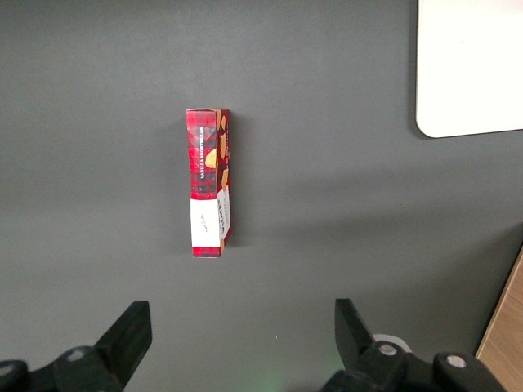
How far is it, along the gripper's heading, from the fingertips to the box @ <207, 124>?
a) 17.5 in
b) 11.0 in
b
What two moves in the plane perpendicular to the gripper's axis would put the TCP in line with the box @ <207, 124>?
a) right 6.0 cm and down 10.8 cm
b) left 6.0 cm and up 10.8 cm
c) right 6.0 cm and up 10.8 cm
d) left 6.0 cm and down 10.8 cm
b
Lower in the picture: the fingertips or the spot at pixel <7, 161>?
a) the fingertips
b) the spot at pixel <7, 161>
a
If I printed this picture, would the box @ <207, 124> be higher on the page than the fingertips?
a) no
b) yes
b
